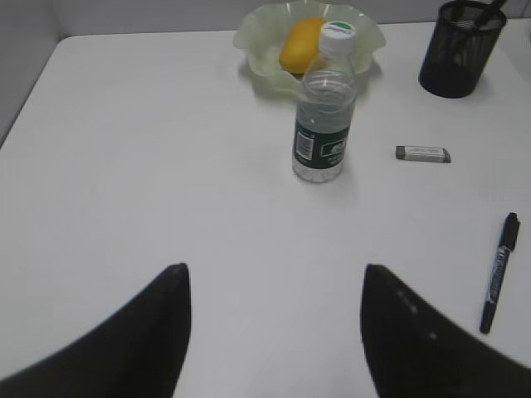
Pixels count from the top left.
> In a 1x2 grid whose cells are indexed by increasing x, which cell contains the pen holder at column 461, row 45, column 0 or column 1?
Column 1.
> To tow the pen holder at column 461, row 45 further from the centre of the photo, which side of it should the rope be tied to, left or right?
Right.
